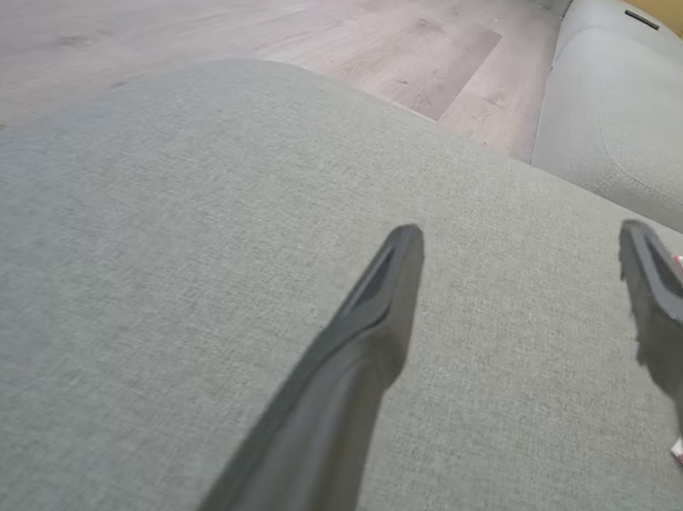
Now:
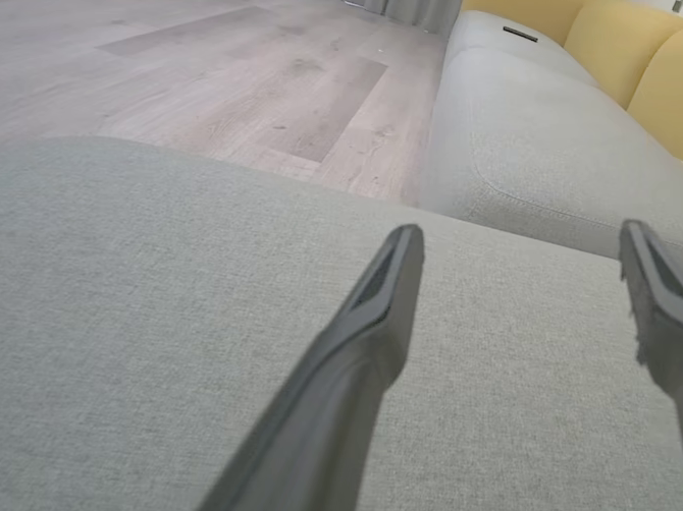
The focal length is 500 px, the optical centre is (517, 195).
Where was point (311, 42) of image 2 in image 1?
[434, 4]
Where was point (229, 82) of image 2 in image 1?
[361, 33]
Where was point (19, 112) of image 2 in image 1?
[185, 34]
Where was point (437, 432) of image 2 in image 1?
[609, 390]
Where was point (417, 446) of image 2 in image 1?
[592, 399]
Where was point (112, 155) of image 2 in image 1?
[306, 81]
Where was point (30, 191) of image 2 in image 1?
[246, 103]
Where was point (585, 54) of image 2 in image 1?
out of view
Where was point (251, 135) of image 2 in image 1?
[377, 85]
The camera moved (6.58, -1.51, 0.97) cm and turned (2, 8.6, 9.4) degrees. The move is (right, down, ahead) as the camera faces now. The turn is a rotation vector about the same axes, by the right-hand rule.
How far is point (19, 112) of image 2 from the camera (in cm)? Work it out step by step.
Match in image 1: (185, 34)
Lens distortion: too large to triangulate
Depth by eye ≈ 98.5 cm
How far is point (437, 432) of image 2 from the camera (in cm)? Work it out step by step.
Match in image 1: (609, 390)
Lens distortion: small
Corrected for the turn = (609, 390) rotated by (-2, -8.6, -9.4) degrees = (566, 395)
Parallax in x = 566 - 437 = 129 px
Pixels from centre = 566 - 517 = 49 px
Depth = (focal length * move right - pixels from centre * move ahead) / parallax = (500 * 6.58 - 49 * 0.97) / 129 = (3290 - 47.53) / 129 = 3242.47 / 129 = 25.1 cm
